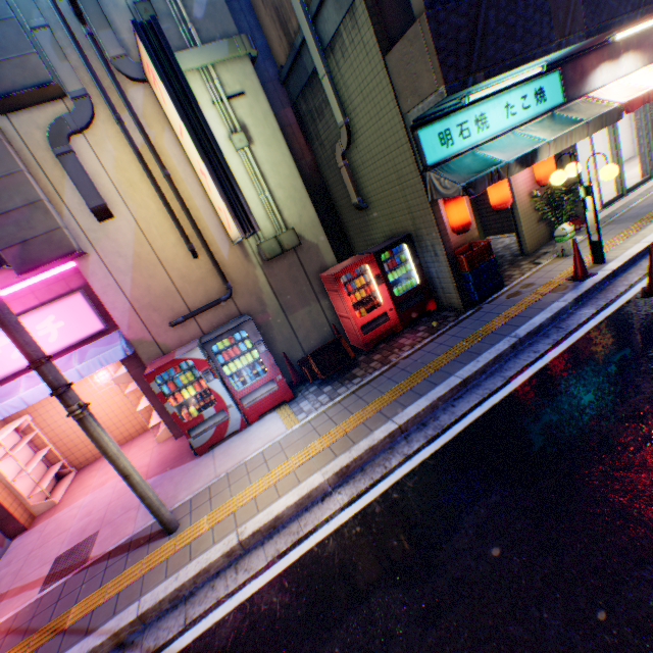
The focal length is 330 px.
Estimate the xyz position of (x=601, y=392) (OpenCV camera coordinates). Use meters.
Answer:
(3.64, 0.87, 4.32)

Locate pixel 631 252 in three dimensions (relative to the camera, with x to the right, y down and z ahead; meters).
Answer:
(6.41, -1.56, 6.87)

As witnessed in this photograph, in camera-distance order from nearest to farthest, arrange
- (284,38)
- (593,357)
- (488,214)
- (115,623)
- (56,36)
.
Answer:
1. (115,623)
2. (593,357)
3. (56,36)
4. (284,38)
5. (488,214)

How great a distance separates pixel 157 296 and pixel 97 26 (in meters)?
4.84

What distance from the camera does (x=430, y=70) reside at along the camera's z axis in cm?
553

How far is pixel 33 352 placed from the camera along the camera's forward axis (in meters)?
4.10

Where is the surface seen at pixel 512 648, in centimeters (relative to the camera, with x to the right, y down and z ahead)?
(145, 251, 255)

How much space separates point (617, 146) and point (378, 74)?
824 cm

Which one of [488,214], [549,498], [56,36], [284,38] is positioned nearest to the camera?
[549,498]

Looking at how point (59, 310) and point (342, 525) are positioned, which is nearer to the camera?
point (342, 525)

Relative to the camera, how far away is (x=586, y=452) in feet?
12.1

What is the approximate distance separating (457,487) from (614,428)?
1.93m

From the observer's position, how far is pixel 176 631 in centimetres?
383

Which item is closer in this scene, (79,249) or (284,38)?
(79,249)

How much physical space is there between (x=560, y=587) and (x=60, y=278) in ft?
29.5

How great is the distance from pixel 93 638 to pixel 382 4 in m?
10.9

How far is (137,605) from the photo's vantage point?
4.13 metres

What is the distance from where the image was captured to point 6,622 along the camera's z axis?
15.9ft

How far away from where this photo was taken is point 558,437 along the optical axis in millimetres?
3998

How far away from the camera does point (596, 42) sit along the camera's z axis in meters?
7.44

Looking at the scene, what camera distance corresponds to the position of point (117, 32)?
19.9ft

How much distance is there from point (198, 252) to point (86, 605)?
19.9 feet

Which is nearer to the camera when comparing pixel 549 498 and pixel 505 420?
pixel 549 498
